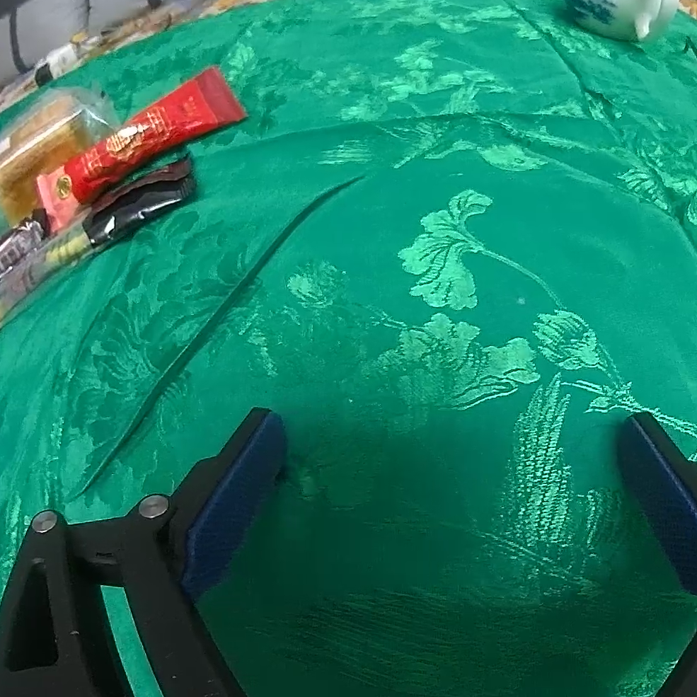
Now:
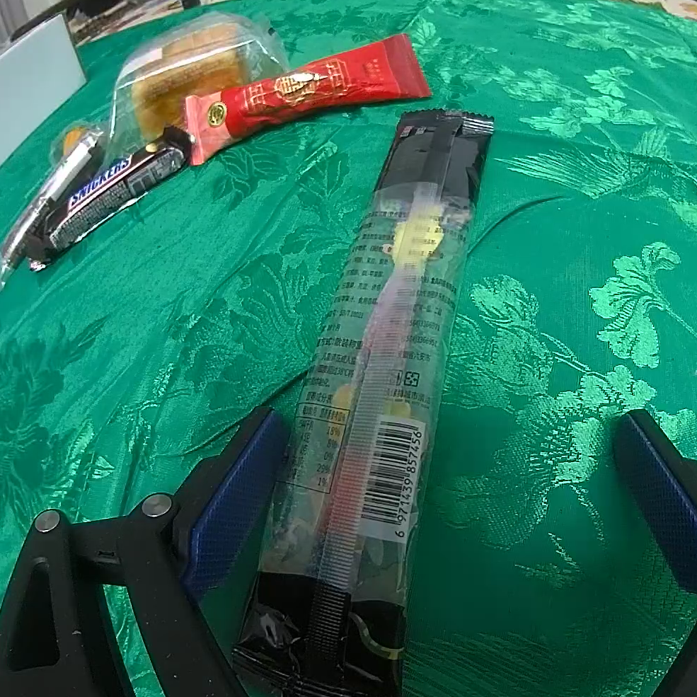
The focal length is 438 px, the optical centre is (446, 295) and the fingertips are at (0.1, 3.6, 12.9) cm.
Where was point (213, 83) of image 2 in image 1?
[57, 158]
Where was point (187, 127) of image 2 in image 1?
[43, 204]
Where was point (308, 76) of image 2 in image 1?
[133, 130]
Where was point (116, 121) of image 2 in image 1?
out of view
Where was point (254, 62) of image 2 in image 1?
[92, 128]
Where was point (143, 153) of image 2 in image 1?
[9, 235]
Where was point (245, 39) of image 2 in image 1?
[77, 110]
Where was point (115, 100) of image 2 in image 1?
out of view
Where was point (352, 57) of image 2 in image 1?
[169, 101]
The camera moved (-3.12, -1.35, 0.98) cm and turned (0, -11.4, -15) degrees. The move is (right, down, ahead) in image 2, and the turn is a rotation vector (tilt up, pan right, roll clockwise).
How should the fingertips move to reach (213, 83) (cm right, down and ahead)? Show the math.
In image 1: (57, 158)
Lens distortion: too large to triangulate
Estimated depth ~ 19.6 cm
Right of the camera ~ -12.9 cm
Down from the camera ~ -11.8 cm
Offset = (right, down, depth) - fingertips = (-12.9, -11.8, 19.6) - (0.1, 3.6, 12.9) = (-13.0, -15.4, 6.7) cm
Is that point where the fingertips would close? no
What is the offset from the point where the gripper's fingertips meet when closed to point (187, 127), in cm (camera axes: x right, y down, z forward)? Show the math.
In image 1: (43, 204)
Lens distortion: too large to triangulate
Estimated depth ~ 19.3 cm
Right of the camera ~ -14.0 cm
Down from the camera ~ -9.1 cm
Offset = (right, down, depth) - fingertips = (-14.0, -9.1, 19.3) - (0.1, 3.6, 12.9) = (-14.1, -12.7, 6.4) cm
Is that point where the fingertips would close? no
